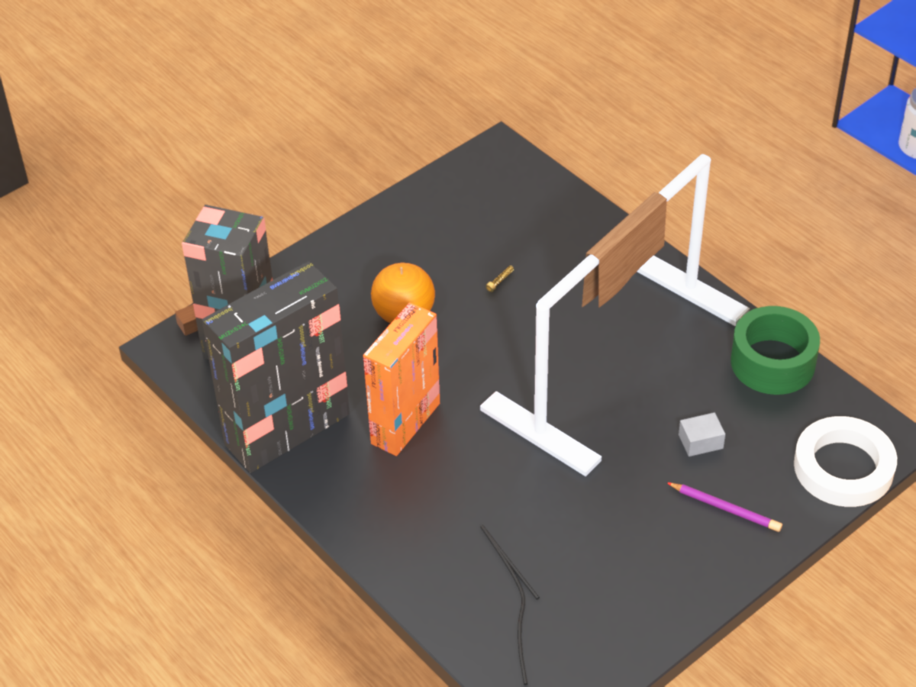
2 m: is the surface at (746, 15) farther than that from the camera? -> yes
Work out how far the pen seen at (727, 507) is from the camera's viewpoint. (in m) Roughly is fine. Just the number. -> 2.1
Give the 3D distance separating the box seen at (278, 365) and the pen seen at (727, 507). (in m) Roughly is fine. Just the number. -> 0.5
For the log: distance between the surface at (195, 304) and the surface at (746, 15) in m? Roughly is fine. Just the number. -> 1.9
